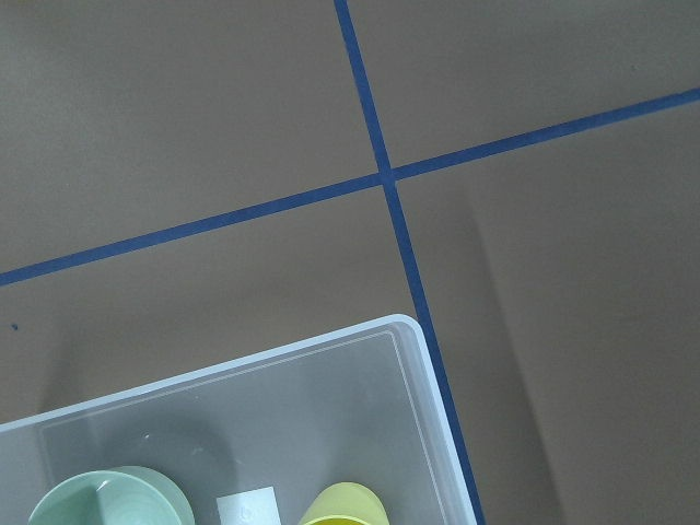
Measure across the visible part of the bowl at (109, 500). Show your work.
Real size ≈ 10.0 cm
Edge pixels: (45, 495), (184, 495)
Size in pixels = 184 - 45 = 139 px
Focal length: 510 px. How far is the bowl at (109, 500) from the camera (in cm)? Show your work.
Distance from the camera = focal length × real size / size in pixels = 510 × 10.0 / 139 = 36.7 cm
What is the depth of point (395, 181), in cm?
39.4
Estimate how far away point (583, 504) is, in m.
0.376
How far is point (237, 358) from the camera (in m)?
0.393
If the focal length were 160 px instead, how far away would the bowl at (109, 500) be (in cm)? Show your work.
Distance from the camera = focal length × real size / size in pixels = 160 × 10.0 / 139 = 11.5 cm
